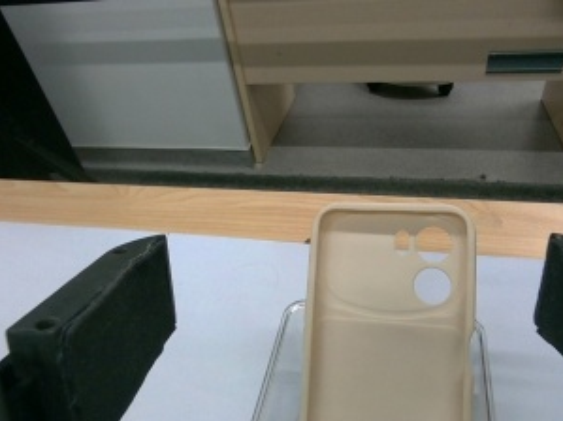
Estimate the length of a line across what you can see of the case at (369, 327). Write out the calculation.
Actual span: about 8.0 cm
Endpoints: (306, 326), (474, 330)
Span in the image = sqrt((474 - 306)^2 + (330 - 326)^2) = 168 px
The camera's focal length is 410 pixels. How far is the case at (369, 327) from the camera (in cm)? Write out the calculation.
Distance = focal length * actual span / span in the image = 410 * 8.0 / 168 = 19.5 cm
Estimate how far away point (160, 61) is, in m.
1.375
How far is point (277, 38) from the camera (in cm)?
128.6
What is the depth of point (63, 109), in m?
1.595
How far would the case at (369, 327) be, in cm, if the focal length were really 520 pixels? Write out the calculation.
Distance = focal length * actual span / span in the image = 520 * 8.0 / 168 = 24.8 cm
